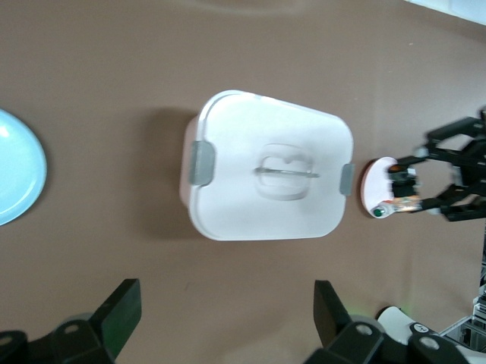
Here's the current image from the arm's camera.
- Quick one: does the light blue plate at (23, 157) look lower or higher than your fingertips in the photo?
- Higher
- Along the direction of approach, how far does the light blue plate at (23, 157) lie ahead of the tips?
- 11.3 inches
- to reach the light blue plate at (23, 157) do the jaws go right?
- No
